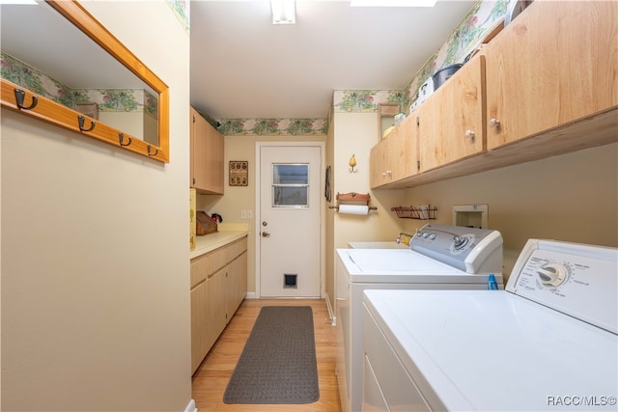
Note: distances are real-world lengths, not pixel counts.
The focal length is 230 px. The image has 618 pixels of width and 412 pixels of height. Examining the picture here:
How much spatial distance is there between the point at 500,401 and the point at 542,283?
598 mm

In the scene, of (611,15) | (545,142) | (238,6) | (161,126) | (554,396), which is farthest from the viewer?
(238,6)

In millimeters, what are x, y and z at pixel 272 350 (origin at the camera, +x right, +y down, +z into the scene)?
(-306, 1223, 1963)

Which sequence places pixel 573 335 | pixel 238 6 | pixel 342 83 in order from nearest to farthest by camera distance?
pixel 573 335, pixel 238 6, pixel 342 83

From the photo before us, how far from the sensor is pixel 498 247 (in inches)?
41.2

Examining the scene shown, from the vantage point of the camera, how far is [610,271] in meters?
0.61

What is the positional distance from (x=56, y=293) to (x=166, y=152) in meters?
0.66

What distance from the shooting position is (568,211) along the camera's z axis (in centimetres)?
89

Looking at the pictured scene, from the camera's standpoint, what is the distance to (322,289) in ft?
10.2

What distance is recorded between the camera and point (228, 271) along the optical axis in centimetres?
235

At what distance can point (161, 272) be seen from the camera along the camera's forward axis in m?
1.06

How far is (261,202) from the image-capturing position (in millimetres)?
3127

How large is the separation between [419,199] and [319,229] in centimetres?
139

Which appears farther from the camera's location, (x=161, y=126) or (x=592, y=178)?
(x=161, y=126)

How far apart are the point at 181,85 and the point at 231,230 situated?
2154 mm

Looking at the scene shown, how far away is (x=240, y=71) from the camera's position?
201 centimetres

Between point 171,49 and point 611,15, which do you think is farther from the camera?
point 171,49

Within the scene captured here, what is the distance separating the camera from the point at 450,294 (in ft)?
2.77

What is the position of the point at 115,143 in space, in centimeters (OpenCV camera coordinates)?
(-65, -21, 79)

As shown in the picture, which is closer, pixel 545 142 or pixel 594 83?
pixel 594 83

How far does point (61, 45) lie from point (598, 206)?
5.73 ft

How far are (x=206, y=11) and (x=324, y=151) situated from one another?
1.97 metres

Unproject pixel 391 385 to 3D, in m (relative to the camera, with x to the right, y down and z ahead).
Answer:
(0.22, 0.48, 0.63)
